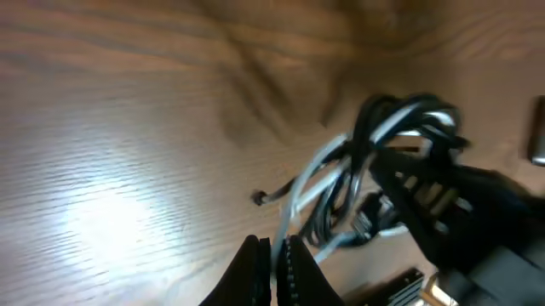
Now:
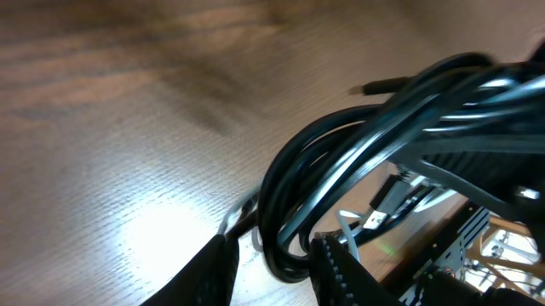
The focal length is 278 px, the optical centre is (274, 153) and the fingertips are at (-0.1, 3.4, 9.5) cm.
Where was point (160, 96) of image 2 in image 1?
[174, 87]
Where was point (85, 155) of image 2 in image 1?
[57, 121]
